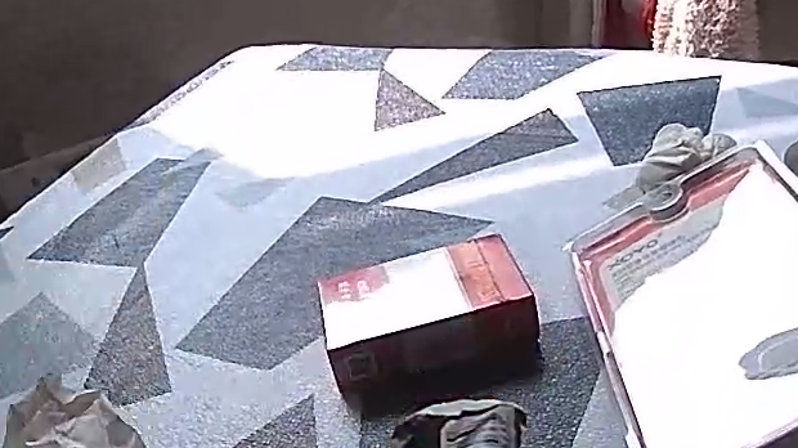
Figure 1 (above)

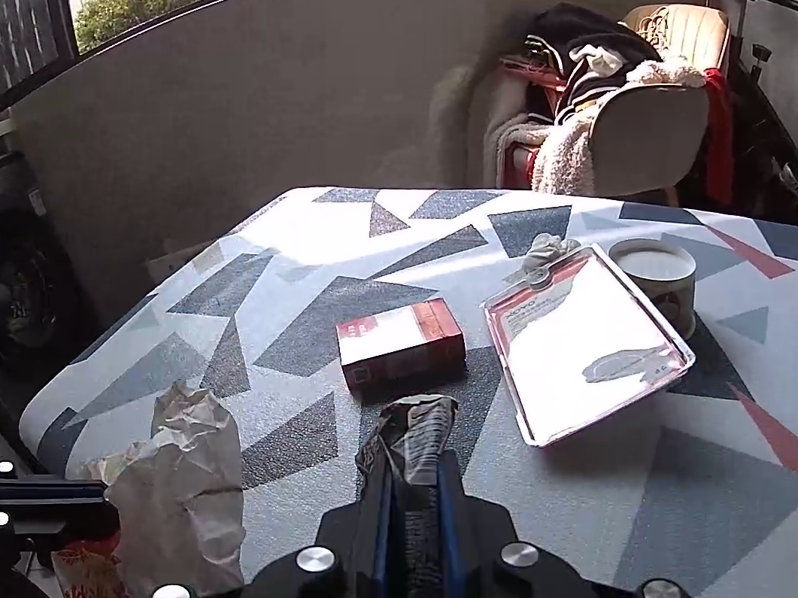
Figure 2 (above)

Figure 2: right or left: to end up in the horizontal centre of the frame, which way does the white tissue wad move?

left

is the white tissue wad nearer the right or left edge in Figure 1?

right

